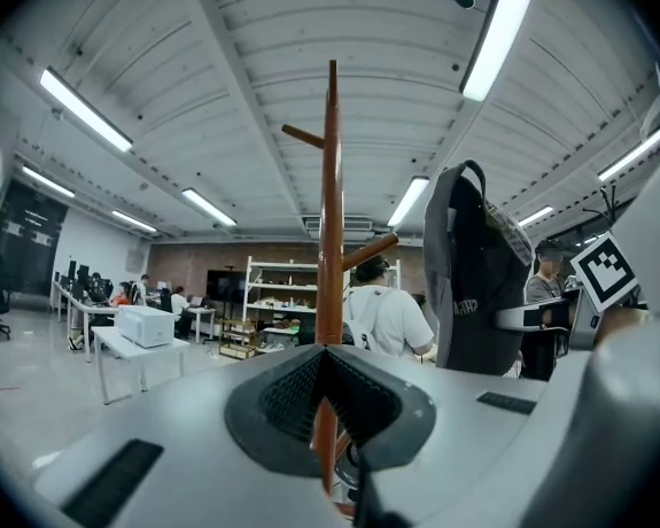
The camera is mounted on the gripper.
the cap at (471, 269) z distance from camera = 0.17 m
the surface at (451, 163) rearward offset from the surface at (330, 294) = 1.52 m
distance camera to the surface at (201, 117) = 1.12 m
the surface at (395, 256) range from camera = 3.68 m
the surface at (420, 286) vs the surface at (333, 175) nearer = the surface at (333, 175)
